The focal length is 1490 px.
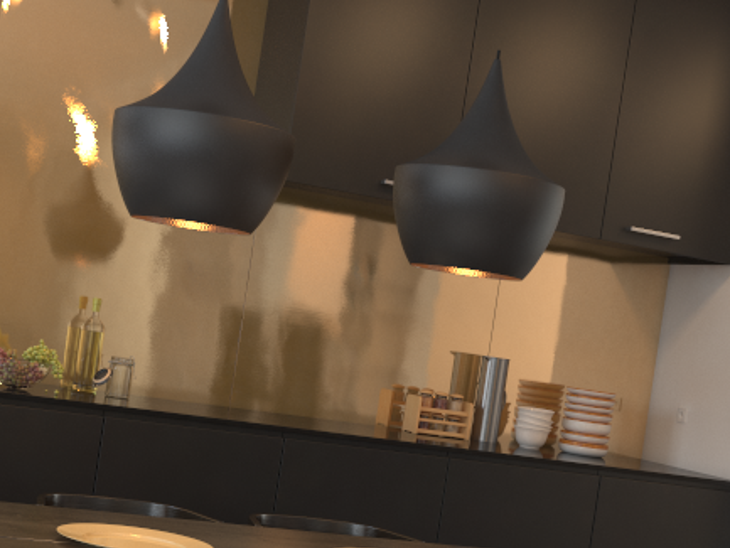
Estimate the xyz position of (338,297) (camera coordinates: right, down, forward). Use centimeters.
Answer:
(-11, 9, 585)

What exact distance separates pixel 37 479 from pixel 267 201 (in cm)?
183

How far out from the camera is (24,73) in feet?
17.6

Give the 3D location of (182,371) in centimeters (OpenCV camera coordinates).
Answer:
(-69, 37, 561)

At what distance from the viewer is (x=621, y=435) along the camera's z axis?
6371 millimetres

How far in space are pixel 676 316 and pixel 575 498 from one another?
1.21 meters

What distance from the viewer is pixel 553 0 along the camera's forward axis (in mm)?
5664

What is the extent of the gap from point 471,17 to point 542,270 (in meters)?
1.19

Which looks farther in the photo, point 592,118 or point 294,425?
point 592,118

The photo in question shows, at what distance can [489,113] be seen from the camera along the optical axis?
358cm

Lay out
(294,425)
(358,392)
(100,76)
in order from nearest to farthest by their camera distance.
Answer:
(294,425) < (100,76) < (358,392)

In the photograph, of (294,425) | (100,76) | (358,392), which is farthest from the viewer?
(358,392)

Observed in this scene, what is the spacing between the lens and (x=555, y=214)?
11.6 feet

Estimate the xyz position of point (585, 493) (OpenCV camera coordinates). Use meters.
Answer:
(0.81, 0.81, 5.49)

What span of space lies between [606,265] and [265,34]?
69.2 inches

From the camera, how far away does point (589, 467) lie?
216 inches

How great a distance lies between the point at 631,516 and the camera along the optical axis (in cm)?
557

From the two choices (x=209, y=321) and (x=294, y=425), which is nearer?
(x=294, y=425)

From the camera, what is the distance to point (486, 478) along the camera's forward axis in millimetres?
5331

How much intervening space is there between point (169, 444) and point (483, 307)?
5.66 ft

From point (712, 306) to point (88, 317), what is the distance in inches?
99.3

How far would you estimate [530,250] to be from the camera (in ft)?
11.5

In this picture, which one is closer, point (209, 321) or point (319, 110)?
point (319, 110)
